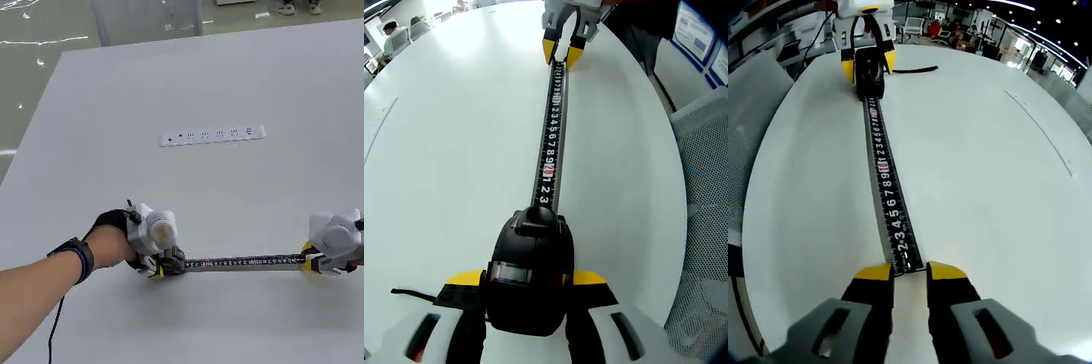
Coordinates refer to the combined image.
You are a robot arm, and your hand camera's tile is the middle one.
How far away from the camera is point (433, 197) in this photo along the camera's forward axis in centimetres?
16.1

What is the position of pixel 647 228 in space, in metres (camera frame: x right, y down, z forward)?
(0.117, 0.050, 0.150)

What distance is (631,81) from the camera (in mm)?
226

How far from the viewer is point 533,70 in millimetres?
227

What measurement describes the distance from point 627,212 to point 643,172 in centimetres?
5.6

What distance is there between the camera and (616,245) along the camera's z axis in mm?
146

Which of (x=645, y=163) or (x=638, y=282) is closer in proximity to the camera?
(x=638, y=282)

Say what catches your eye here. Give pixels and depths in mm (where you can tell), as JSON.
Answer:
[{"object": "tape measure", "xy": [529, 278], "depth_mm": 67}, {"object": "mesh-backed chair", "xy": [724, 190]}]

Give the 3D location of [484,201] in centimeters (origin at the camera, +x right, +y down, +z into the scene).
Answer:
(-6.5, 2.1, 16.0)

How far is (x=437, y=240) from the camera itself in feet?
0.478

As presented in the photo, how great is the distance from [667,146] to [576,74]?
0.183m

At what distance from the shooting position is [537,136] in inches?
7.21

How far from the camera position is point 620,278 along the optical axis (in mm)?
135

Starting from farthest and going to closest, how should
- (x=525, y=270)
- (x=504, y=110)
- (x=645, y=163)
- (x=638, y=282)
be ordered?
(x=504, y=110)
(x=645, y=163)
(x=638, y=282)
(x=525, y=270)

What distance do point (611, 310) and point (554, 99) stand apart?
8.99 inches

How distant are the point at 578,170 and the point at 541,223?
0.098m

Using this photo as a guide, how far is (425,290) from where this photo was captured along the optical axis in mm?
124

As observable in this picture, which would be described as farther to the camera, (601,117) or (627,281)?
(601,117)
